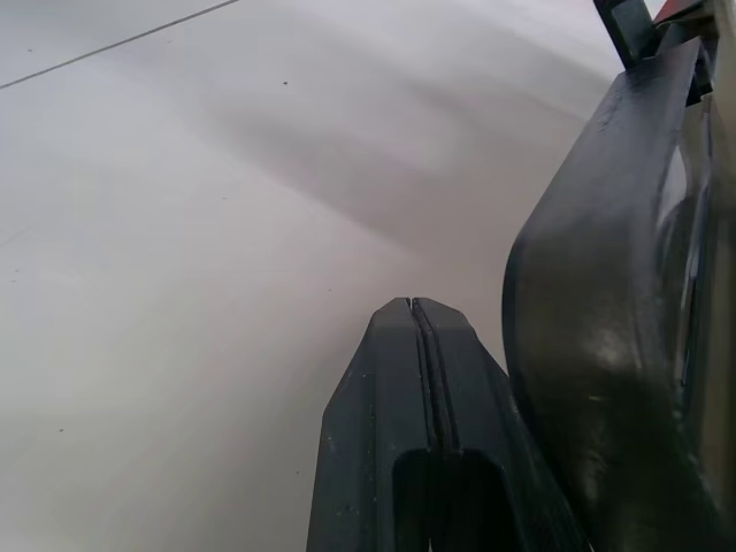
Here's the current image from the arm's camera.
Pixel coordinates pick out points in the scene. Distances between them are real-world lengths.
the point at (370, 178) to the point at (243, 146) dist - 4.0cm
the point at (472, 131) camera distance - 16.7cm
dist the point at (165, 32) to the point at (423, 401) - 16.8cm
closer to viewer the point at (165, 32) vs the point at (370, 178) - the point at (370, 178)
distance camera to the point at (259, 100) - 15.2cm
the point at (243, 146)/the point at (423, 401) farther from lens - the point at (243, 146)
